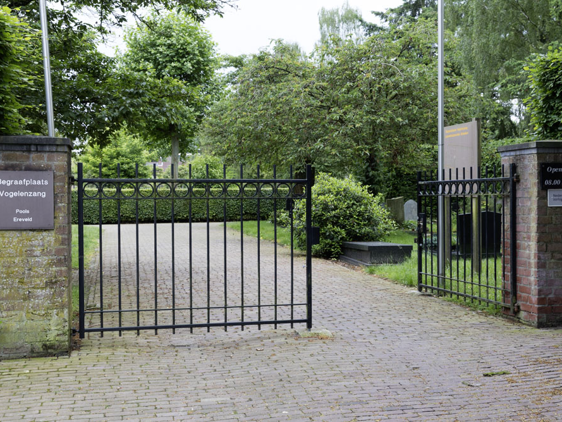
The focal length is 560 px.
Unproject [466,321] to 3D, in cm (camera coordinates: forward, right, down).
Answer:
(684, 229, 136)

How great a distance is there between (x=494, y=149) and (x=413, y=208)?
4747 mm

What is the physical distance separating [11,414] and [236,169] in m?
28.3

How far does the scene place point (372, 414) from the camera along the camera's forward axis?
157 inches

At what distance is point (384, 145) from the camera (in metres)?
18.2

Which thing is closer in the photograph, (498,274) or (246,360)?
(246,360)

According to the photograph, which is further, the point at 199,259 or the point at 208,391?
the point at 199,259

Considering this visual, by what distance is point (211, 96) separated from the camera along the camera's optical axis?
30.9 meters

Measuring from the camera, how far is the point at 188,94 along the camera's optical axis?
11.8 m

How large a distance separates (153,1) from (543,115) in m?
7.53

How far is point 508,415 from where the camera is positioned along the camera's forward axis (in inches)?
156

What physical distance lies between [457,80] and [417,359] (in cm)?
1696

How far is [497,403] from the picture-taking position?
418cm

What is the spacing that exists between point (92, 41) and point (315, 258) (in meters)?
7.03

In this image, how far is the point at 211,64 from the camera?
2899cm

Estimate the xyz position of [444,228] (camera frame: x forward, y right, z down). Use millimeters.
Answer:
(9384, 2753, 288)

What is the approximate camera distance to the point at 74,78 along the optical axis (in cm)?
1055

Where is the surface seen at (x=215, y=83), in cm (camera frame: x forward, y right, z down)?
(3029, -352, -688)

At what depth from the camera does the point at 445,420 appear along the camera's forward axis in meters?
3.88

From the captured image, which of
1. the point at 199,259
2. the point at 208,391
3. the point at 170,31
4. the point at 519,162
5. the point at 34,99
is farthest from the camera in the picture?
the point at 170,31

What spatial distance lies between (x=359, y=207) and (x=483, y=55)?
1389cm

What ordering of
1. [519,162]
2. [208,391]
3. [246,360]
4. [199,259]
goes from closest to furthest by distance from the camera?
1. [208,391]
2. [246,360]
3. [519,162]
4. [199,259]

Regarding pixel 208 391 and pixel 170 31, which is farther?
pixel 170 31
